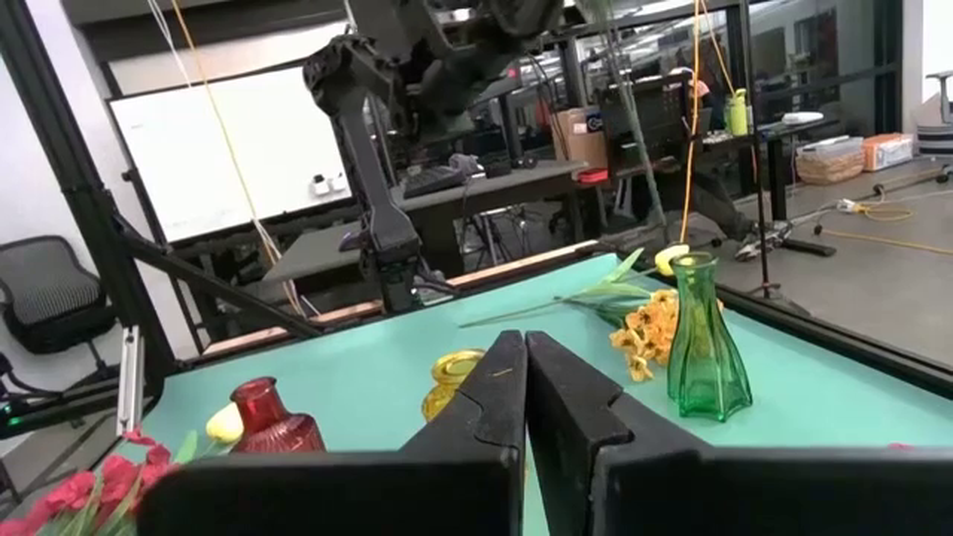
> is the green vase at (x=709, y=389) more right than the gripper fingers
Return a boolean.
True
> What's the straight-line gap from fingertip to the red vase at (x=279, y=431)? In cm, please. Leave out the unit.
28.8
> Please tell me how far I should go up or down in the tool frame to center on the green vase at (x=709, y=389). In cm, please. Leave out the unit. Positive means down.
16.8
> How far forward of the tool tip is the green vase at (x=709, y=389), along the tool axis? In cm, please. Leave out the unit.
22.9
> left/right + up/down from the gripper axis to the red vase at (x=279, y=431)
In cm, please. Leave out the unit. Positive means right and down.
[-15.4, 16.7]
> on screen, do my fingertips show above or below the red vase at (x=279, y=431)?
Above
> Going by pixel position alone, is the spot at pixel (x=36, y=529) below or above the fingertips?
Below
